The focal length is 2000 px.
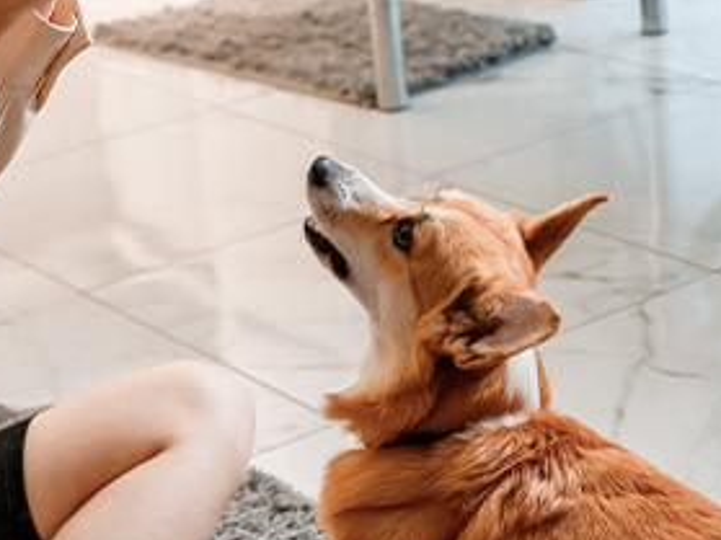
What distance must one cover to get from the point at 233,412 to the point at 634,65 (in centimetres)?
174

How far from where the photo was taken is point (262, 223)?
276 cm

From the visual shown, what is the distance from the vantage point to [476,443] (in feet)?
4.56

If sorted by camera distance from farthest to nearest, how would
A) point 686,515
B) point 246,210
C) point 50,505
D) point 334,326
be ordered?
1. point 246,210
2. point 334,326
3. point 50,505
4. point 686,515

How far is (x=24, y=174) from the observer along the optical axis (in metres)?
3.09

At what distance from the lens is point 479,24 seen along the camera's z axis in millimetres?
3518

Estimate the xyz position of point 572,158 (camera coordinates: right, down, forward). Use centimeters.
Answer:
(30, -16, 286)

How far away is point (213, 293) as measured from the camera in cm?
252

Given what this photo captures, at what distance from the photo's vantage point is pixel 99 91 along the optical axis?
3514mm

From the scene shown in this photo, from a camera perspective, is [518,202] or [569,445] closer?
[569,445]

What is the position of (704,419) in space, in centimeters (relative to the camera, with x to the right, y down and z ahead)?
(35, 15, 203)

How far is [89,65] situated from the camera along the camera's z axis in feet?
12.1

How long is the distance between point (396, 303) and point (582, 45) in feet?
6.80

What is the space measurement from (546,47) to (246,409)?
6.01ft

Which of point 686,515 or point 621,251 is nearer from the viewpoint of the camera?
point 686,515

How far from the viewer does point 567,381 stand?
2147 millimetres

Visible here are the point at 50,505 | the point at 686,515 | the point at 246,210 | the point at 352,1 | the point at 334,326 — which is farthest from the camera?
the point at 352,1

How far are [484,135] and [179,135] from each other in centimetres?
52

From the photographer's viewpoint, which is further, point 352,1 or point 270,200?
point 352,1

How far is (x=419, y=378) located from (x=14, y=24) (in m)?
0.38

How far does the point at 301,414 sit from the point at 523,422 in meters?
0.75

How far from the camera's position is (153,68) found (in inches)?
143

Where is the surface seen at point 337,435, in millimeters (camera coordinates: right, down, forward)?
(-24, 171, 2058)
